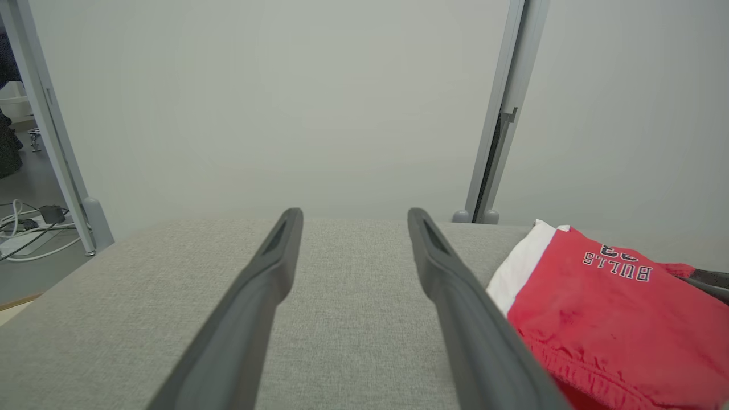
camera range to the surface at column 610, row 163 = 67.2 centimetres
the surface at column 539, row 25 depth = 55.6 centimetres
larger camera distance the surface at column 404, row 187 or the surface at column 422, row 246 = the surface at column 404, row 187
